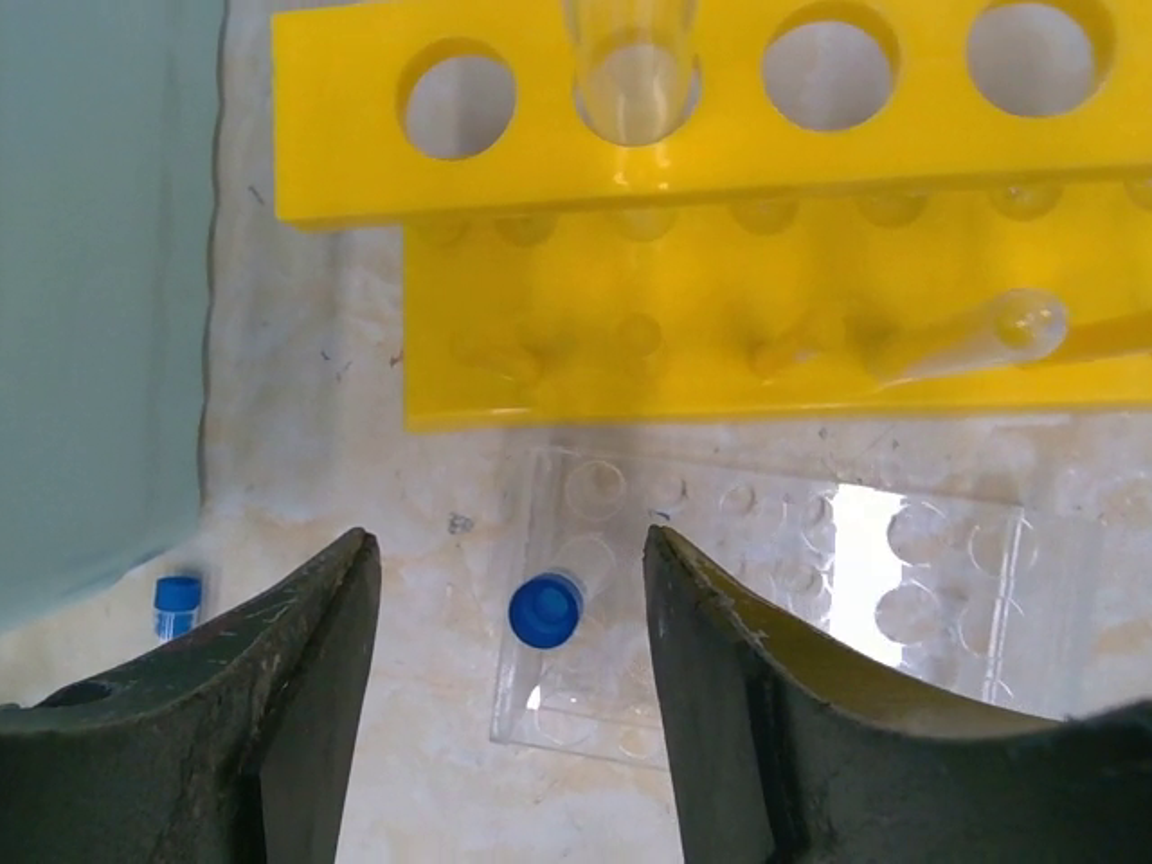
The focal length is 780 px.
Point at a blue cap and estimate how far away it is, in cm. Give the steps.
Pixel: (546, 598)
Opposite edges: (519, 638), (574, 583)
Span in pixels = sqrt((574 - 519)**2 + (638 - 583)**2) = 78 px
Real span ~ 1.4 cm
Depth = focal length * real span / span in pixels = 780 * 1.4 / 78 = 14.0 cm
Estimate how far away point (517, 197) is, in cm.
13.6
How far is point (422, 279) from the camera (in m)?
0.22
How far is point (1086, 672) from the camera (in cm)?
20.5
